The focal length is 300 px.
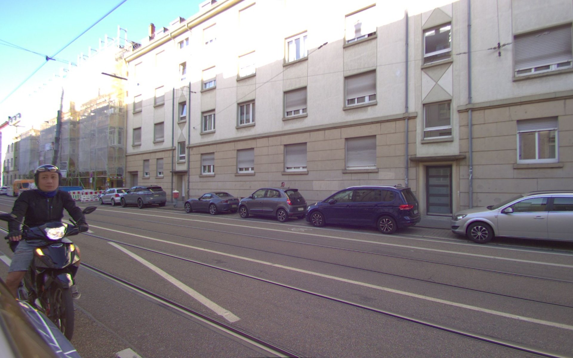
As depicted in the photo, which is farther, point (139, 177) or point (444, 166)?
point (139, 177)

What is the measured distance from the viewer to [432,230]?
10.7 m

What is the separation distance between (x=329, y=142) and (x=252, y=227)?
713 cm

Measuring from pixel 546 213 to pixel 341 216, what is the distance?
5.85m

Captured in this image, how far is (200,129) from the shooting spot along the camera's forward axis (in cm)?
2352

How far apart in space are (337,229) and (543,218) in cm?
595

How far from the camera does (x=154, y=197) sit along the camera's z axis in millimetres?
21432

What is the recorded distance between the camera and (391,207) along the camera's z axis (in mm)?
10218

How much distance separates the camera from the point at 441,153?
12.9 metres

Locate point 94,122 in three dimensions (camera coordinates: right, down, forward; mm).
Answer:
(-20193, -5850, 32085)

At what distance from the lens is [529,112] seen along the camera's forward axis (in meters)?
11.0

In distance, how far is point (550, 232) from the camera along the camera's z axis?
7.74 metres

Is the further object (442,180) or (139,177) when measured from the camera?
(139,177)

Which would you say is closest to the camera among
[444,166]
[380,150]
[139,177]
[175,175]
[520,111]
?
[520,111]

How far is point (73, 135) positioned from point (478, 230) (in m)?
46.6

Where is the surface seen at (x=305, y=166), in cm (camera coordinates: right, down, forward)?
(138, -67, 1746)

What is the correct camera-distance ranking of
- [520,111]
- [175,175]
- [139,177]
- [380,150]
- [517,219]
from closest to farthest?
[517,219] → [520,111] → [380,150] → [175,175] → [139,177]

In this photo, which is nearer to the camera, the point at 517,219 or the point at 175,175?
the point at 517,219

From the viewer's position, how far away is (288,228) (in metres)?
11.1

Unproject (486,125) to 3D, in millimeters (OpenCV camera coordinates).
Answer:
(8121, -2040, 11838)

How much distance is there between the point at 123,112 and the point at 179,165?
482 inches

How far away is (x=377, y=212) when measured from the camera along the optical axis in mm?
10503

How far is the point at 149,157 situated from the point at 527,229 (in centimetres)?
2809
